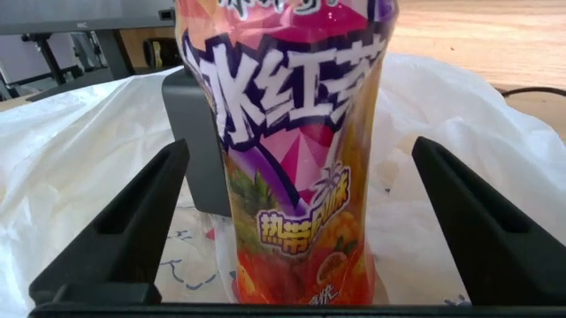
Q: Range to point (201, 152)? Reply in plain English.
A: The camera is 156 mm from point (201, 152).
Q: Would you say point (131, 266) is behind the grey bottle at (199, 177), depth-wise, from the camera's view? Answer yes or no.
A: No.
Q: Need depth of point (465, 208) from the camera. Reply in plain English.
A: Around 89 mm.
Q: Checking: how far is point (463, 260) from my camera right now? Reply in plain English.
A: About 89 mm.
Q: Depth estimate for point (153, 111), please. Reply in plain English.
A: The camera is 222 mm from point (153, 111).
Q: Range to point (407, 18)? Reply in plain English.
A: Approximately 405 mm.
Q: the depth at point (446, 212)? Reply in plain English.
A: Estimated at 100 mm.
